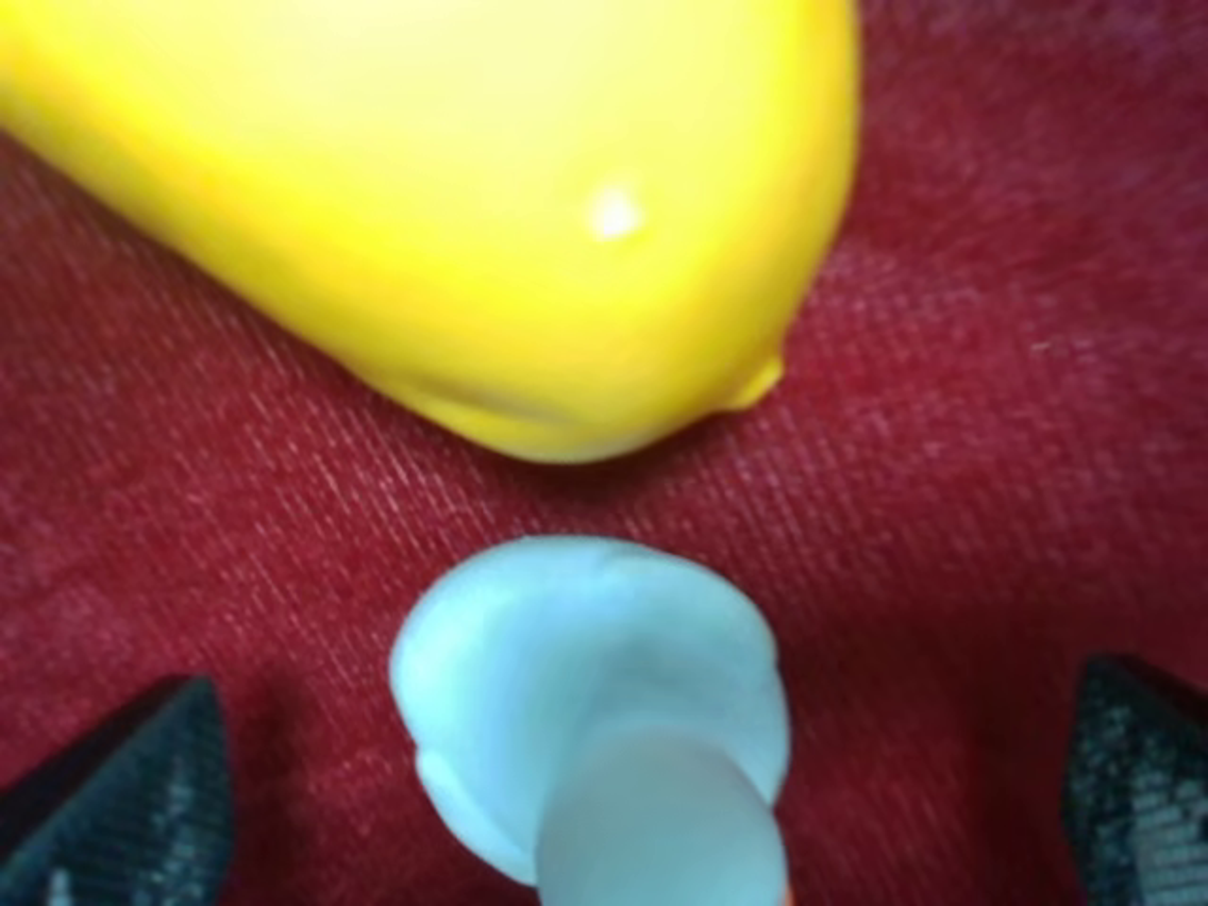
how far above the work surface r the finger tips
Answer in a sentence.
The tips are 3.0 centimetres up.
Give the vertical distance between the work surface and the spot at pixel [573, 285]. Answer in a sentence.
It's 5.2 centimetres up.
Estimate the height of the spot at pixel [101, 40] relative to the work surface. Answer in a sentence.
Its height is 5.6 centimetres.
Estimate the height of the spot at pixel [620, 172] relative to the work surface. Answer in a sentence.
Its height is 5.3 centimetres.
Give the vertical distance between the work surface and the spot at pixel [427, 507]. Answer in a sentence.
It's 0.0 centimetres up.
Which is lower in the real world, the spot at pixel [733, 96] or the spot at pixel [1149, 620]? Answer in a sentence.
It's the spot at pixel [1149, 620].
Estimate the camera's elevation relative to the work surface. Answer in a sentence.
It's 13.3 centimetres up.
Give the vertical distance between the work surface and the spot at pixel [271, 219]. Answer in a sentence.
Its height is 5.4 centimetres.
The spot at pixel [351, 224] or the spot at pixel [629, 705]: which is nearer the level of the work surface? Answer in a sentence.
The spot at pixel [629, 705] is lower.
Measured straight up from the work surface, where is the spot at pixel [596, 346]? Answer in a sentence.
Its height is 5.0 centimetres.
